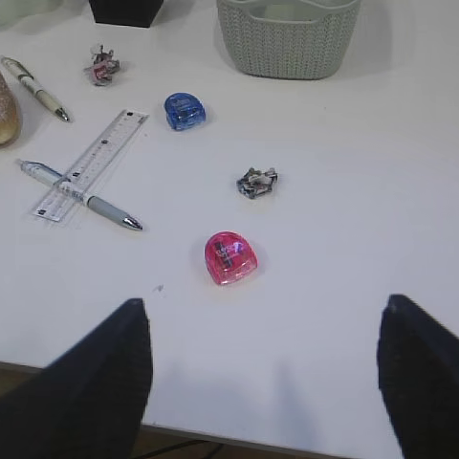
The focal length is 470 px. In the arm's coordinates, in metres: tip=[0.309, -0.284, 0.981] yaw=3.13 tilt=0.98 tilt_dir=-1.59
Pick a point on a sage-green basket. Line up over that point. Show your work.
Sage-green basket: pixel (276, 38)
Going straight down, the gripper lands at: (257, 424)
Offset right in the picture: about 0.024 m
Offset up in the picture: about 0.360 m
Picture right, in the arm's axes = (cos(yaw), sin(yaw)) = (cos(3.13), sin(3.13)) = (-1.000, 0.012)
Picture up, in the arm's axes = (-sin(yaw), cos(yaw)) = (-0.012, -1.000)
Move = offset right * picture right + offset up * picture up = 0.024 * (-1.000, 0.012) + 0.360 * (-0.012, -1.000) = (-0.028, -0.360) m
New position = tip + move = (0.309, -0.284) + (-0.028, -0.360) = (0.281, -0.644) m
Distance to move = sqrt((-0.028)^2 + (-0.360)^2) = 0.361 m
Already lined up (within 0.02 m)? 0.361 >= 0.02, so no
